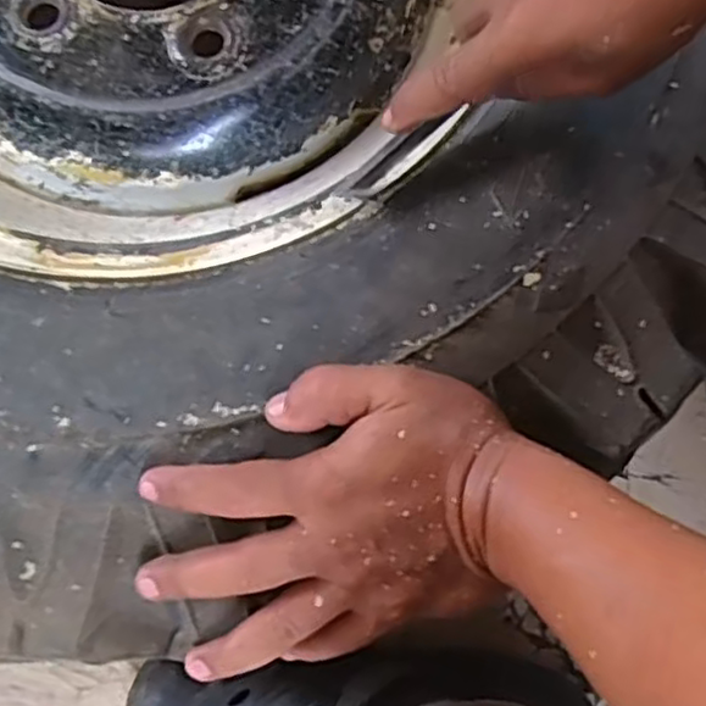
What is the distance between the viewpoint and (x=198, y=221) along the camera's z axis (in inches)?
18.08

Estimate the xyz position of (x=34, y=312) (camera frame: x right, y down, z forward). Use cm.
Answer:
(-14.9, -2.0, 39.0)

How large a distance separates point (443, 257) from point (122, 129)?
192mm

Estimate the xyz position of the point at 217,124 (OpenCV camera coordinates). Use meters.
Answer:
(-0.073, -0.124, 0.437)

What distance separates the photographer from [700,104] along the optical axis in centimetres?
38.3

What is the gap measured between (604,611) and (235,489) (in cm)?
15.4

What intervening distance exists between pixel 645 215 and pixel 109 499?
0.27 meters

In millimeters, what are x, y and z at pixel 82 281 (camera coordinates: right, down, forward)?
(-133, -36, 407)

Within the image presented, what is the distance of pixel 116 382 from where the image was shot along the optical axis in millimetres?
367

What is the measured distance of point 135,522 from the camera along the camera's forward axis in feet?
1.18

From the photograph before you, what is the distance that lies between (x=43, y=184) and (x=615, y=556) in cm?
37.1

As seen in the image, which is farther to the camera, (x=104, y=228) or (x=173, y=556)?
(x=104, y=228)

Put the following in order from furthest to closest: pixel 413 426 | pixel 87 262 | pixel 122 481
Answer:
pixel 87 262
pixel 122 481
pixel 413 426

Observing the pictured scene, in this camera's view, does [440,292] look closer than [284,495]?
No

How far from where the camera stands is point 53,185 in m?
0.47

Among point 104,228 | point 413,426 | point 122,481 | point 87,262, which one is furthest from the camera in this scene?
point 104,228

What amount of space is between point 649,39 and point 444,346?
151 mm

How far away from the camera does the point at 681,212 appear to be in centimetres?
37.8

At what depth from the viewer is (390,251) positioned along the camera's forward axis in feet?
1.26

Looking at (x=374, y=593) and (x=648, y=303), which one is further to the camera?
(x=648, y=303)

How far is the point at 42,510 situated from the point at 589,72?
29.2 cm

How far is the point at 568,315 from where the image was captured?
0.37 meters

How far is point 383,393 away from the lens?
0.33 metres
